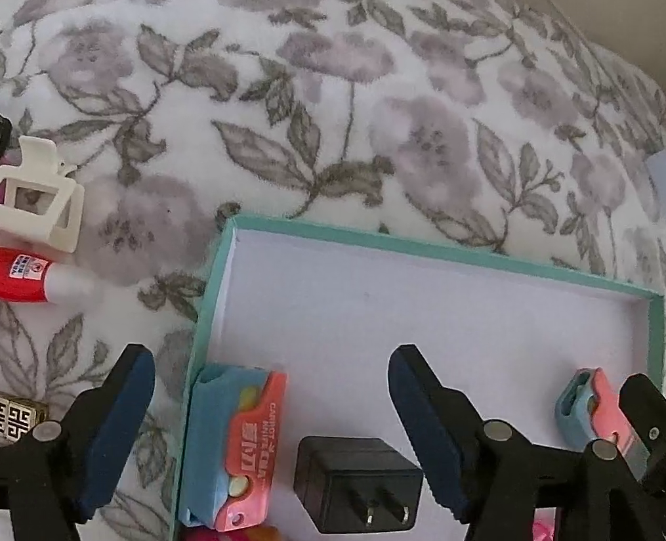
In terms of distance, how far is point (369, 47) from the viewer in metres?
0.23

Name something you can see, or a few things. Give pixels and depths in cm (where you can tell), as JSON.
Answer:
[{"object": "black charger", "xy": [359, 485], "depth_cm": 12.6}, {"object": "cream hair clip", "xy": [30, 203]}, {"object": "red tube", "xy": [14, 274], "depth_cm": 14.0}, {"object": "teal-rimmed box", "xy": [434, 247], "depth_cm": 17.8}]

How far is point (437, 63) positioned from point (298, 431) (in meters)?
0.24

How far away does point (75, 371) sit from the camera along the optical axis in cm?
15.7

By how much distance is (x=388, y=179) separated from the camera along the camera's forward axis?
0.695 ft

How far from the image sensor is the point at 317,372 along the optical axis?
7.14 inches

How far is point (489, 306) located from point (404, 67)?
152mm

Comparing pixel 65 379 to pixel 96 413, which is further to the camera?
pixel 65 379

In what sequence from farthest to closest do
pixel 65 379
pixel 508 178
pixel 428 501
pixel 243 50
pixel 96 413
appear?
pixel 508 178, pixel 243 50, pixel 428 501, pixel 65 379, pixel 96 413

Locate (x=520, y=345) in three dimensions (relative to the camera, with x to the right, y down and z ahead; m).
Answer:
(0.107, 0.043, 0.209)

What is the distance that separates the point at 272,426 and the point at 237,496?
3.3cm

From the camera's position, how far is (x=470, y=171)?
0.23m

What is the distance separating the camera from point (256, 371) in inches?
6.01

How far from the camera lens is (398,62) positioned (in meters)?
0.23

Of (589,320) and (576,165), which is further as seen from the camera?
(576,165)

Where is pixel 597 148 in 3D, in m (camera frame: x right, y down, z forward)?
(0.218, -0.091, 0.264)

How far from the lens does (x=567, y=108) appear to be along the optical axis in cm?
26.4

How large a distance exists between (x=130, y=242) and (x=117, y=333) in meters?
0.04
